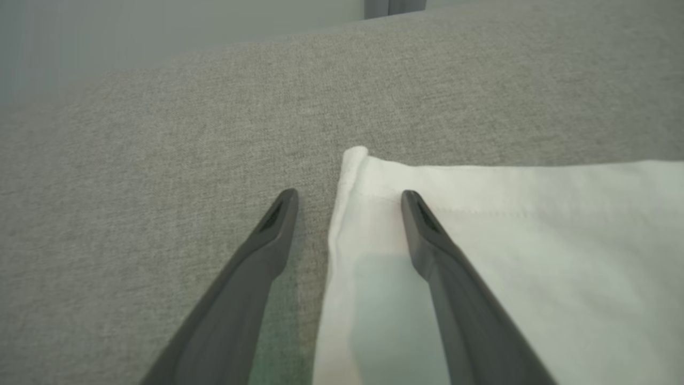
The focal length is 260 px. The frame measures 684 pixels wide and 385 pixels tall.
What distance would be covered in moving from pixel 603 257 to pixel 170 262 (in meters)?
0.15

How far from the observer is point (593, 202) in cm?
9.3

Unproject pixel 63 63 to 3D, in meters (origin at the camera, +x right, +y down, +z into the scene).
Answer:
(-0.497, -0.212, 0.428)

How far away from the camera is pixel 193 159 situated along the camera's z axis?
11.8cm

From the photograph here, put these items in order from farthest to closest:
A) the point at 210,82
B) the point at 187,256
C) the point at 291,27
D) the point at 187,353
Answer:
the point at 291,27
the point at 210,82
the point at 187,256
the point at 187,353

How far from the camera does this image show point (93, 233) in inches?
4.23

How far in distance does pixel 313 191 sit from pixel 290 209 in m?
0.02

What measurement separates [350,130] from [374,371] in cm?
9.0

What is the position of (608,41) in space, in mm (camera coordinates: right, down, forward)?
(146, -78, 134)

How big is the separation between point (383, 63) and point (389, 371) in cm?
13.5

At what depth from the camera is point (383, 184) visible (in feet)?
0.34

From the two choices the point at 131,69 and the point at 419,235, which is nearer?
the point at 419,235

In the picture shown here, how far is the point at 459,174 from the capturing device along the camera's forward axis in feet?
0.34

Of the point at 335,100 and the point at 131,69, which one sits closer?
the point at 335,100

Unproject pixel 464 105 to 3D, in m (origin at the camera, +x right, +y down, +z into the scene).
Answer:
(0.056, -0.036, 0.118)

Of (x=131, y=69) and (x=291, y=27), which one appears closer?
(x=131, y=69)

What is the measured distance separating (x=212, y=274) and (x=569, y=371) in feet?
0.39

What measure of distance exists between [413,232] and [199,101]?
0.417 feet

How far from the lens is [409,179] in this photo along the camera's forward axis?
0.340 feet

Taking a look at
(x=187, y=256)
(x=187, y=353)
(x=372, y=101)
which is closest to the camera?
(x=187, y=353)

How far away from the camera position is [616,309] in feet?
0.25

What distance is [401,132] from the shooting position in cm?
11.4

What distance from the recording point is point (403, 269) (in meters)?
0.09
